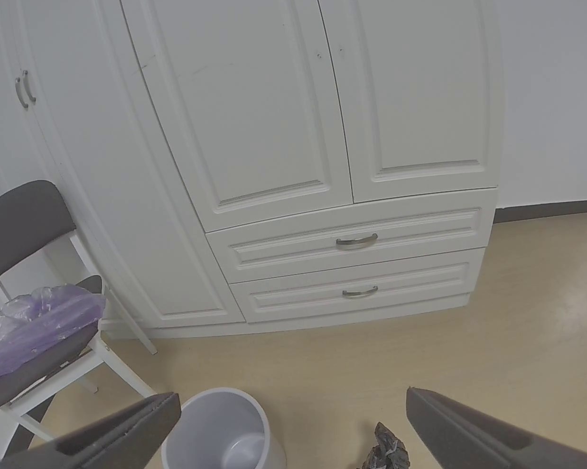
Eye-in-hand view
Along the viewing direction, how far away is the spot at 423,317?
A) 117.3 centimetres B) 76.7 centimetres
B
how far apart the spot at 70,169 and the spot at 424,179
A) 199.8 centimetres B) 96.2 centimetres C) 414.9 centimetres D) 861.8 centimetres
B
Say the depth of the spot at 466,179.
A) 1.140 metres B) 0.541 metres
B
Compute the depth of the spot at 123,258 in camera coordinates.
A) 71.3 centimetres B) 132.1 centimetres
A
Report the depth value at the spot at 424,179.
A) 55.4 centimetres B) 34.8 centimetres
A
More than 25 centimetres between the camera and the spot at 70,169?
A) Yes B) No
A
